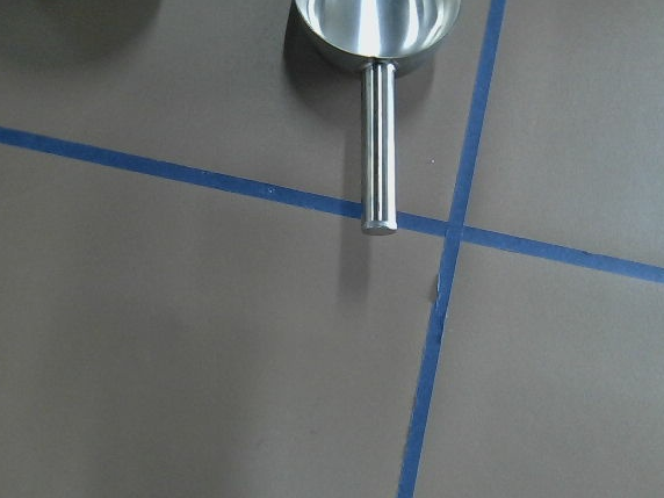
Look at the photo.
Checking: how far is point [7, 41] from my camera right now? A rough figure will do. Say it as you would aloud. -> thirty-three centimetres
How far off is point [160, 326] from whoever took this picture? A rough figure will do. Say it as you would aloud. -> thirty-two centimetres
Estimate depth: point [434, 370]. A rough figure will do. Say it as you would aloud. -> thirty-three centimetres
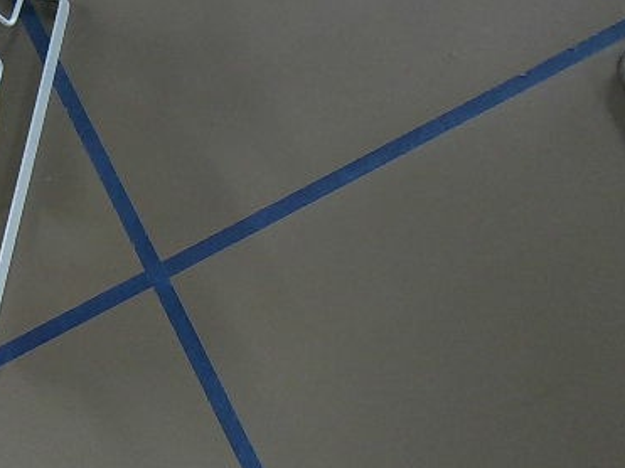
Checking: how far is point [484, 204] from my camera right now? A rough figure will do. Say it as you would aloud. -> forty-four centimetres
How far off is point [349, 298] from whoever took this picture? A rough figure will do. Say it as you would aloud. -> forty-three centimetres
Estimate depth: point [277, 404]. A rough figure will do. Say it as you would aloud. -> forty-two centimetres
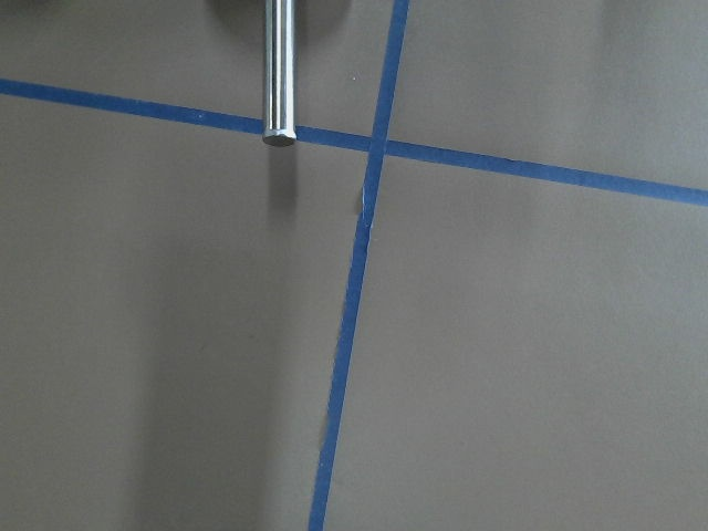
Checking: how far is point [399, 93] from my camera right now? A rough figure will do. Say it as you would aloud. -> thirty-four centimetres
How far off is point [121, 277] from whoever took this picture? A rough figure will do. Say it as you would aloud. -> thirty-four centimetres
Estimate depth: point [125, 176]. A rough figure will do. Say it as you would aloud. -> thirty-four centimetres
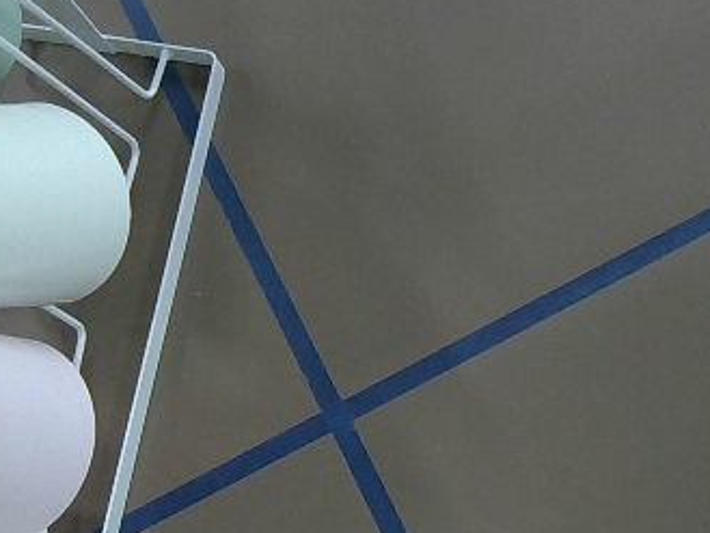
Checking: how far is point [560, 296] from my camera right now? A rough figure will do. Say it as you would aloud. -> forty-three centimetres
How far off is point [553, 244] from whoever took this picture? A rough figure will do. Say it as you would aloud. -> forty-four centimetres
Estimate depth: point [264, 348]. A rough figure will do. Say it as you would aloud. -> forty-five centimetres
